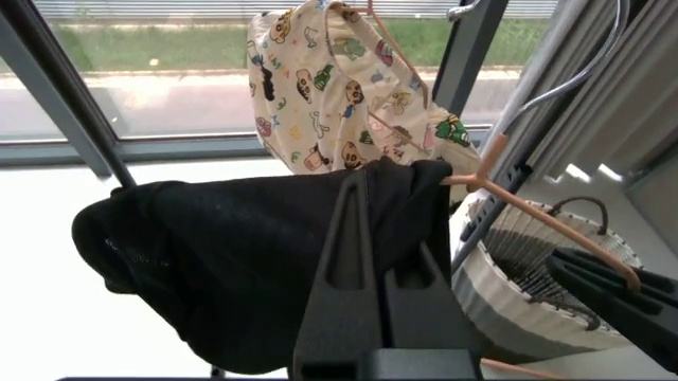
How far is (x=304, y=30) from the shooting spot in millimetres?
468

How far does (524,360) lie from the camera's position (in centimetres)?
103.0

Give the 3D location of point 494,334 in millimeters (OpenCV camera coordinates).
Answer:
(452, 407, 981)

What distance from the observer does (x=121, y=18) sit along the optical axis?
1183 millimetres

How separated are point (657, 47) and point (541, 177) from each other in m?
0.63

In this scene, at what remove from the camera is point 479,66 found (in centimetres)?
126.3

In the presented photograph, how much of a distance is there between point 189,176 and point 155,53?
1.636 feet

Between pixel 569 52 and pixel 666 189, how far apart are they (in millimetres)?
866

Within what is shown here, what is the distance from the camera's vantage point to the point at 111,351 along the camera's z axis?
1050mm

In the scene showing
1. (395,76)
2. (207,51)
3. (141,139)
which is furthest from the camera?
(141,139)

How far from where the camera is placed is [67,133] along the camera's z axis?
1.28 metres

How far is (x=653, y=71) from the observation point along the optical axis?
120.1cm

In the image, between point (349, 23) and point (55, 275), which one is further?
point (55, 275)

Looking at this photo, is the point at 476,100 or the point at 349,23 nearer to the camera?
the point at 349,23

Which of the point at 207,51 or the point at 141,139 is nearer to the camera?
the point at 207,51

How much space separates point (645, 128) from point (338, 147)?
1.60 meters

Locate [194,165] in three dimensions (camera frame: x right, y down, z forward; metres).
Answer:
(-0.629, -0.120, 1.539)

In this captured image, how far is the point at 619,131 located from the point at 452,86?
743 mm

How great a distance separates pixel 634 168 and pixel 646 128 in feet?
0.76

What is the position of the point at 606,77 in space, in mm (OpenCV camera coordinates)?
(922, -392, 1165)

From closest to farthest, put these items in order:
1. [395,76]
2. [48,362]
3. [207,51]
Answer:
1. [395,76]
2. [48,362]
3. [207,51]

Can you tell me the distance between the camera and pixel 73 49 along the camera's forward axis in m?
1.26

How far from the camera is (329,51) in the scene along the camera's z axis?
1.491 ft
